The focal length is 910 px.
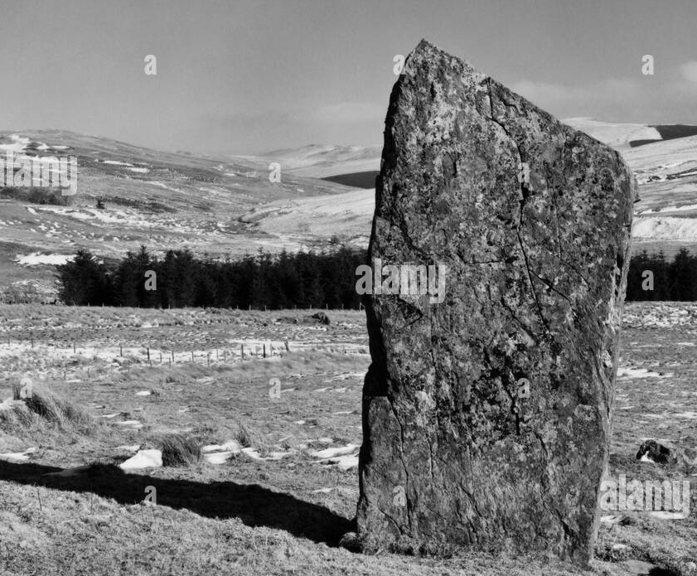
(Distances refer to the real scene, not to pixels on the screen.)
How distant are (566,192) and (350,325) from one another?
29.4m

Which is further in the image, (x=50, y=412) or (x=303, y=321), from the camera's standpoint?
(x=303, y=321)

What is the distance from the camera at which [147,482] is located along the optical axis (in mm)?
9932

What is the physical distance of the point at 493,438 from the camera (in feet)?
25.0

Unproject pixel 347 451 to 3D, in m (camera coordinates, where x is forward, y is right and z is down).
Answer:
(12.19, -0.01, 2.20)

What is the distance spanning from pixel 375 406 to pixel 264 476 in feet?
10.9

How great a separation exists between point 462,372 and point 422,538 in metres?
1.48

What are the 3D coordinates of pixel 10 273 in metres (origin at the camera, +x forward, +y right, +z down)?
(79.04, -28.63, -1.16)

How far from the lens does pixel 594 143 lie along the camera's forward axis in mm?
7628

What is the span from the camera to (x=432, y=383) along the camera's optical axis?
25.2 ft

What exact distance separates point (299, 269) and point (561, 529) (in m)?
46.0

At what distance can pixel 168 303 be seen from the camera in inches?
1938

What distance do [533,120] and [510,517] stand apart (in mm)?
3375

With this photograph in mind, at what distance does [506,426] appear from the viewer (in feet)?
25.0

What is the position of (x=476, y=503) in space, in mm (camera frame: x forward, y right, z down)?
(7633, 1086, 1834)

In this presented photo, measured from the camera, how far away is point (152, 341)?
2881 cm

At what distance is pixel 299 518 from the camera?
28.4 feet

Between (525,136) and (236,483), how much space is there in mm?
5053

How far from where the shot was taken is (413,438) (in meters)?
7.70

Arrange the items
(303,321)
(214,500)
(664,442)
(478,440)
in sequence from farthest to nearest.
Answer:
(303,321)
(664,442)
(214,500)
(478,440)

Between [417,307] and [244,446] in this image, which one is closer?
[417,307]

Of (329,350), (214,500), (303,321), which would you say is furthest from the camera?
(303,321)

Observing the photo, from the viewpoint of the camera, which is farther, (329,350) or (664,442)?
(329,350)
